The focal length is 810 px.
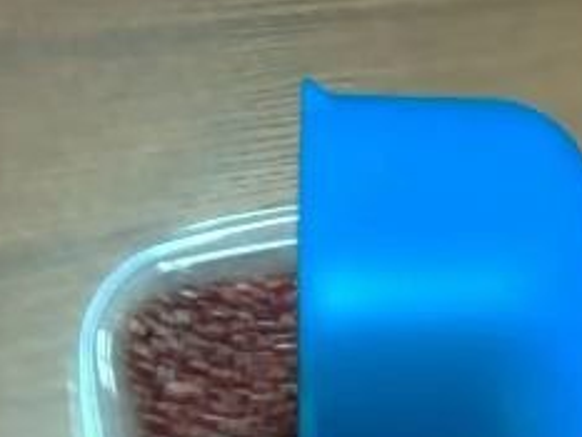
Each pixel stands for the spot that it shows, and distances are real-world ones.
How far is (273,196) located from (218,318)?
0.07 meters

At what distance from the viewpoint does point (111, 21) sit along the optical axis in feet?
1.23

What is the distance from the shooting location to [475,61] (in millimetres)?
380

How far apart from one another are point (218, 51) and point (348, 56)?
0.194 ft

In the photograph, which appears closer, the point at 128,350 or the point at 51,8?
the point at 128,350

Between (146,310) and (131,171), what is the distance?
3.18 inches

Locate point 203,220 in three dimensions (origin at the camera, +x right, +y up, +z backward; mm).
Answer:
(-37, -2, -354)

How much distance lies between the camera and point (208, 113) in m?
0.37

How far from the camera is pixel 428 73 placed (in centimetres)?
37.8

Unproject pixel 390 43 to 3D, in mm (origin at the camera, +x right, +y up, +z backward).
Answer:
(47, 80, -380)

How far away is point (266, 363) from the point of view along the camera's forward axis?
0.31m

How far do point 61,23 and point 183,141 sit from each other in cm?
7.7

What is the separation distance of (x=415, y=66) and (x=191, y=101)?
10.4cm

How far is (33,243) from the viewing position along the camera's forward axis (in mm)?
348

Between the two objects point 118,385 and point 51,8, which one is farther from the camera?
point 51,8

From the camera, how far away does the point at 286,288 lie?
1.058ft

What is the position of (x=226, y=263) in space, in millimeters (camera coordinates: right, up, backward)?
(-23, -17, -296)

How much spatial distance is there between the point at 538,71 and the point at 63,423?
10.37 inches

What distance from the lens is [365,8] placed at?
38.4cm

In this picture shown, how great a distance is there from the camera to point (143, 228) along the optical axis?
1.156 ft
